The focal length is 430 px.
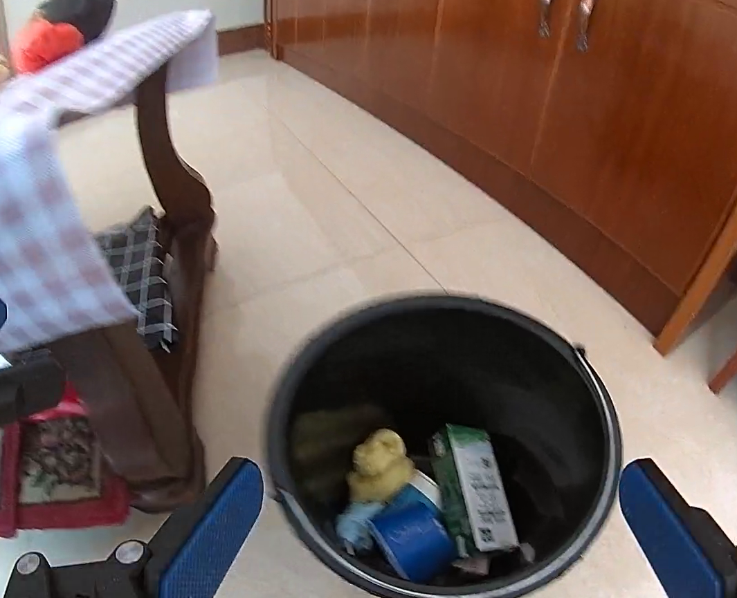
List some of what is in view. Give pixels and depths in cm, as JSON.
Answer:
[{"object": "black bin", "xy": [298, 387], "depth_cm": 28.6}, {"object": "yellow wad", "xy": [378, 463], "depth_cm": 40.3}, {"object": "tiled floor", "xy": [326, 207], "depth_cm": 89.2}, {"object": "blue cup", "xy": [412, 539], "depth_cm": 30.8}, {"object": "green carton", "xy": [478, 484], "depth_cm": 36.1}]

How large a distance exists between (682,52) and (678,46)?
1.1 cm

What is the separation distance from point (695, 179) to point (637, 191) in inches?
4.38

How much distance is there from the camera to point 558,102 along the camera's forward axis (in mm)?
640

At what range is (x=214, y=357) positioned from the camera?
1.985ft

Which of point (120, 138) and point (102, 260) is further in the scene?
point (120, 138)

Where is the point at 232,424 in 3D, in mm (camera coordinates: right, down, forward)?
(-184, 159, 524)

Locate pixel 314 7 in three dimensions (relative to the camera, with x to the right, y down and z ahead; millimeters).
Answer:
(-271, -1183, 1425)

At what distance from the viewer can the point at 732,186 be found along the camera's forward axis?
1.309 feet

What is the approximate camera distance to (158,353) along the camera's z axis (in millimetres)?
488

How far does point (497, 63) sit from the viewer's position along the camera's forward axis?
0.731 meters

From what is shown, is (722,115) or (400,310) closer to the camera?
(400,310)

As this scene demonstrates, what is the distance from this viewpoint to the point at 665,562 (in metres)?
0.060

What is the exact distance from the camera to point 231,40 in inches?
89.64

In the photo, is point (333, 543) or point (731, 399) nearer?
point (333, 543)

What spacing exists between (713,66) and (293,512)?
668mm

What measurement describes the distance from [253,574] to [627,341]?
650mm

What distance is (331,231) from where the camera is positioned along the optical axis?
82.6cm
